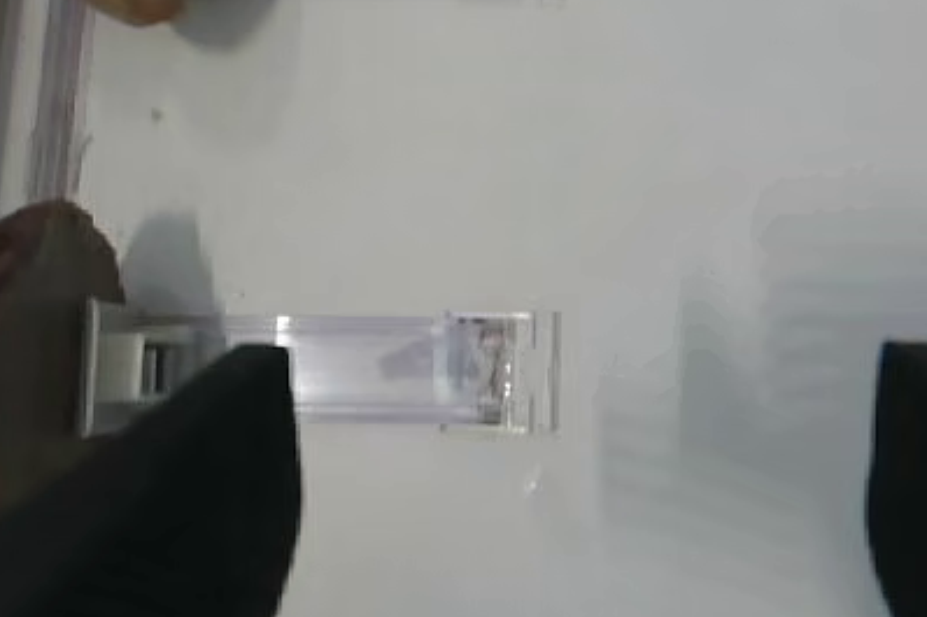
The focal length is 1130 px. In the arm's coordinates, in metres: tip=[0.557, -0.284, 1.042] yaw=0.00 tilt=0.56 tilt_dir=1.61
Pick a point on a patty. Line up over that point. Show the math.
Patty: pixel (10, 362)
Spot straight below the gripper: (596, 401)
Error right in the image ≈ -0.150 m
Error up in the image ≈ 0.010 m
Image right, in the arm's axes = (cos(yaw), sin(yaw)) = (cos(0.00), sin(0.00)) = (1.000, 0.000)
Image up, in the arm's axes = (-sin(yaw), cos(yaw)) = (0.000, 1.000)
Move = error right × image right + error up × image up = -0.150 × (1.000, 0.000) + 0.010 × (0.000, 1.000) = (-0.150, 0.010) m
Goal = tip + move = (0.557, -0.284) + (-0.150, 0.010) = (0.407, -0.274) m
Length of the move = √((-0.150)² + 0.010²) = 0.150 m
Already lined up (within 0.02 m)? 0.150 ≥ 0.02, so no
